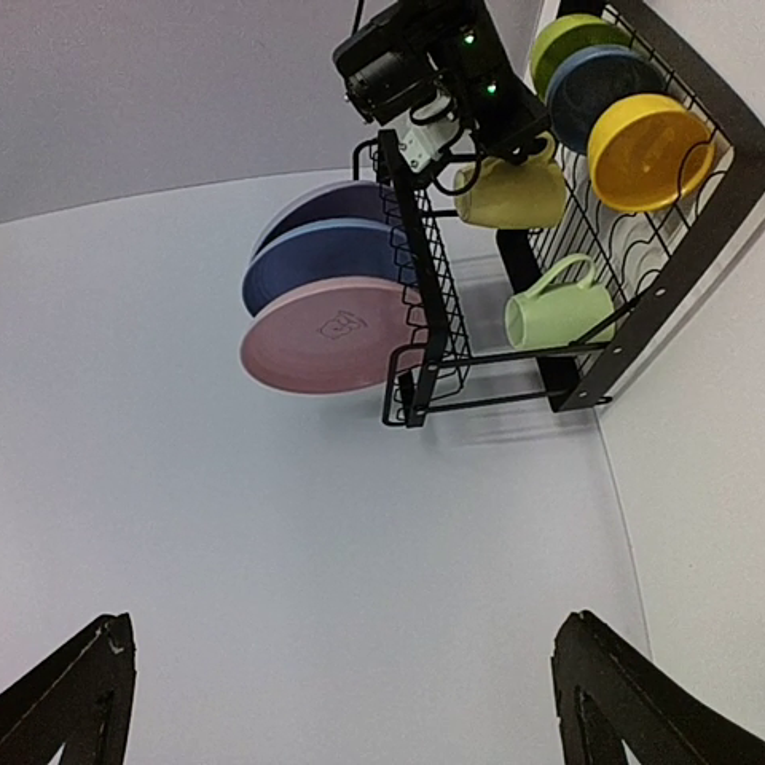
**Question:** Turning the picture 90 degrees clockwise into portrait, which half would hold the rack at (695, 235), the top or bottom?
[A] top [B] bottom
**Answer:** B

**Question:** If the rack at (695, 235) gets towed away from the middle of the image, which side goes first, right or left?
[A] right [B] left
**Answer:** A

